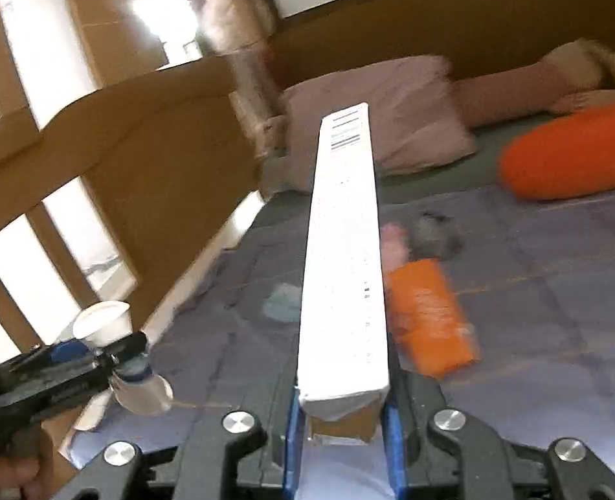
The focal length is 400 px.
Looking at the point at (182, 355) and the point at (254, 63), the camera sits closer to the point at (182, 355).
From the point at (572, 24) to the point at (254, 63) it is 120 centimeters.
Between the point at (480, 368) and the point at (151, 162), the one closer to the camera is the point at (480, 368).
Taking depth into account, the point at (383, 373) and the point at (182, 355) are 61 centimeters apart.
